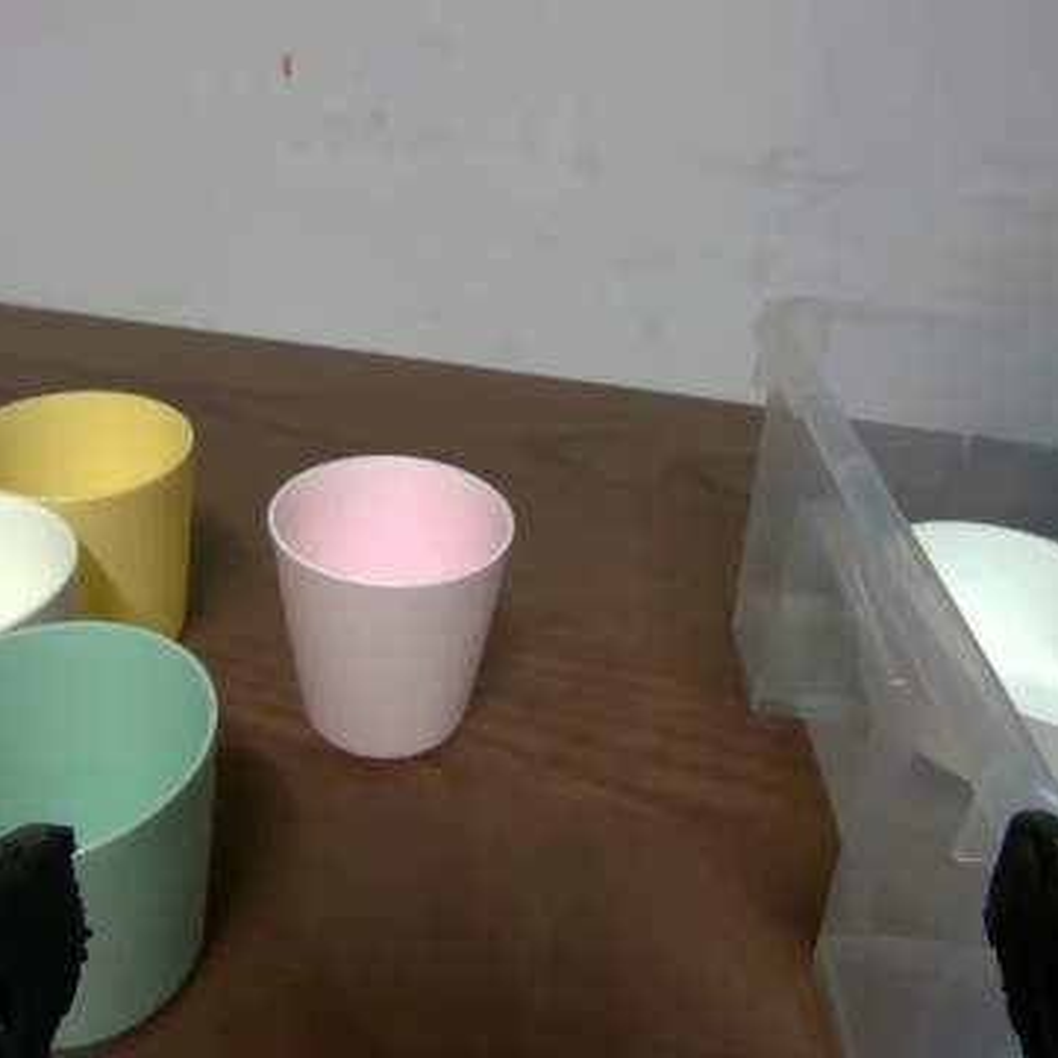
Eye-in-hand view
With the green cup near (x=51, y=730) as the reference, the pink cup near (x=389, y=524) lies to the right in the picture.
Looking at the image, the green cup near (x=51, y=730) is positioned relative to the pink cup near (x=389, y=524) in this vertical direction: down.
